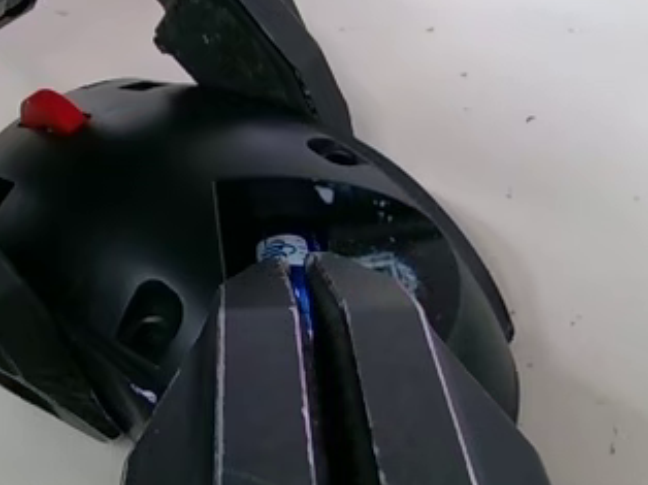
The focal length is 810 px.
In this image, which is closer: the spot at pixel <180, 52> or the spot at pixel <112, 190>?

the spot at pixel <112, 190>

In this picture, how far from the camera is the spot at pixel <271, 162> (centimetres)?

12.2 cm

Q: distance between the spot at pixel <537, 91> and the spot at pixel <180, 52> (centimetres)?

7.3 cm

What's the range from the camera to the spot at pixel <537, 91> (centimetres)?

16.9 cm

From where this photo was taken, how far away is the spot at pixel <512, 384> (centimetres)?

12.3 cm

distance the spot at pixel <271, 162> and the spot at pixel <599, 310>
Report lengths in centimetres.

5.9 cm

